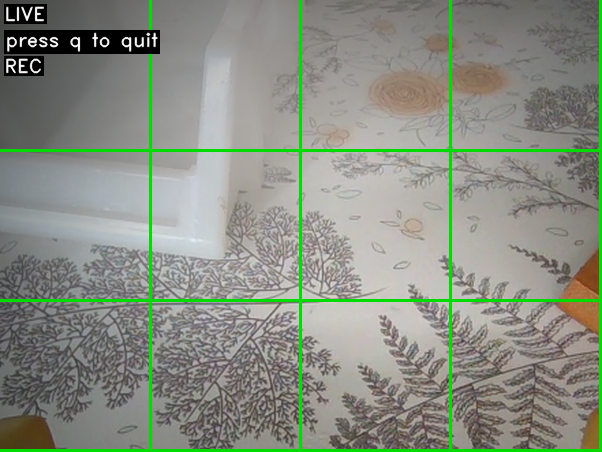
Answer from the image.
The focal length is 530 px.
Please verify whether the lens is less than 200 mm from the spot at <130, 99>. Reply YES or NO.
NO
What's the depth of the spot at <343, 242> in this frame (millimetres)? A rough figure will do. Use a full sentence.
The camera is separated from the spot at <343, 242> by 216 mm.
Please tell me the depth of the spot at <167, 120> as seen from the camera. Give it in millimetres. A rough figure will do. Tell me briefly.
The camera depth at the spot at <167, 120> is 272 mm.
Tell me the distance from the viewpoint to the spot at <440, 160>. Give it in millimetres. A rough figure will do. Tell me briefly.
The depth of the spot at <440, 160> is 248 mm.
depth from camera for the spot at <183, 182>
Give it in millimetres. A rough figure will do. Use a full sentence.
Seen from the camera, the spot at <183, 182> lies at a depth of 178 mm.
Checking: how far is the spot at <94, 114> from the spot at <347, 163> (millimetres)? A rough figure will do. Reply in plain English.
Straight-line distance, the spot at <94, 114> to the spot at <347, 163>: 133 mm.
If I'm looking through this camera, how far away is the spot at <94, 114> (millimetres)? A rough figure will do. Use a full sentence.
The spot at <94, 114> has a depth from the camera of 276 mm.
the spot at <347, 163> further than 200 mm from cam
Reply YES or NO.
YES
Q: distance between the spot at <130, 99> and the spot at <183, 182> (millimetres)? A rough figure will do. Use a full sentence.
The 3D distance between the spot at <130, 99> and the spot at <183, 182> comes to 130 mm.
